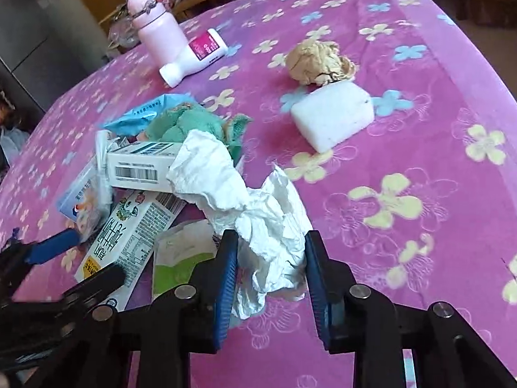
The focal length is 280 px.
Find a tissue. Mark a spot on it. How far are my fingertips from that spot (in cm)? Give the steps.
Where the fingertips would meet: pixel (268, 245), depth ≈ 12.9 cm
Tissue: pixel (269, 220), depth ≈ 11.3 cm
Forward = object depth - fingertip depth = 11.3 - 12.9 = -1.6 cm
Right of the fingertips ≈ 0.0 cm
Down from the fingertips ≈ -1.5 cm
Total distance = sqrt(forward^2 + right^2 + down^2) = sqrt((-1.6)^2 + 0.0^2 + (-1.5)^2) = 2.2 cm
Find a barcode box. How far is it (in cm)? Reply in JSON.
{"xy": [139, 165], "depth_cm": 19.3}
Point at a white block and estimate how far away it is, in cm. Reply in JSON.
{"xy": [336, 110], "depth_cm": 20.1}
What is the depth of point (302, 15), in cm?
42.1
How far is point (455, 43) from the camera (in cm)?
24.1
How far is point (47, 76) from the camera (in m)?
1.366
